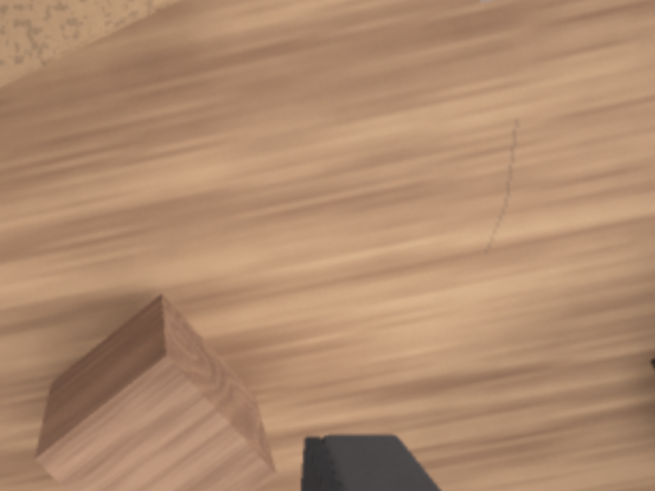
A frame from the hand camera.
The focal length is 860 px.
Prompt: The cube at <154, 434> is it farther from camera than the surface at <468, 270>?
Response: no

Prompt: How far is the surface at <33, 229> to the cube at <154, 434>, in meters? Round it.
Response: about 0.05 m

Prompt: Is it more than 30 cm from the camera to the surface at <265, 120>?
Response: no

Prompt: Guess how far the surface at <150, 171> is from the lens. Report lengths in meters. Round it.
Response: about 0.18 m

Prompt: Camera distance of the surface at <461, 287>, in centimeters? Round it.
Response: about 20 cm

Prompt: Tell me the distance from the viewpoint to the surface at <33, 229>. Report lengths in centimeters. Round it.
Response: about 17 cm

